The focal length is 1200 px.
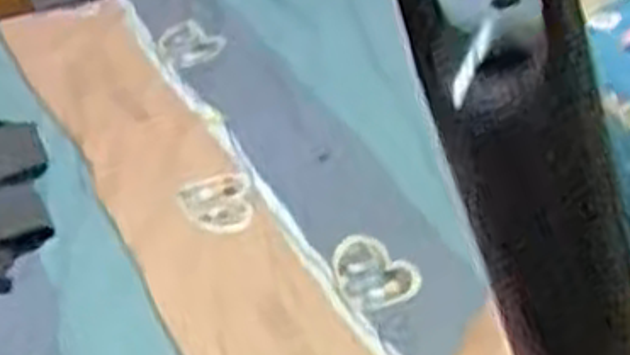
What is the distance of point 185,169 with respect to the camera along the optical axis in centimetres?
170.1

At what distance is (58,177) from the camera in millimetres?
1626

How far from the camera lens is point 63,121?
1737 millimetres

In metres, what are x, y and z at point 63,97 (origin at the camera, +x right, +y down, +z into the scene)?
(-0.363, -0.115, 1.787)

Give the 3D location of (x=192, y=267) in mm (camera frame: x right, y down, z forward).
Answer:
(-149, 111, 1488)

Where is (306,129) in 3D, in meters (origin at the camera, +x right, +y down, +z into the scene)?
(-0.011, -0.065, 1.645)

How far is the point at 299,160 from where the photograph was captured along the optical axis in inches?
66.14

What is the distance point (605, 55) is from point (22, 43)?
912mm

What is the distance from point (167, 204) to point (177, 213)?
3.2cm

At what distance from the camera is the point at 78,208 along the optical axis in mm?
1565

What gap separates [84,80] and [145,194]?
0.223 metres

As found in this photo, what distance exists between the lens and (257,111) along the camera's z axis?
67.93 inches

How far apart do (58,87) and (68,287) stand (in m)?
0.417

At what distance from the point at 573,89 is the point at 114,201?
1491mm

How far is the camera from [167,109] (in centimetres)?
177.0

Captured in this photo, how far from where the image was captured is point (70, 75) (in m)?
1.802

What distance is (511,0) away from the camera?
6.555 ft

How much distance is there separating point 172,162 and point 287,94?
202 millimetres
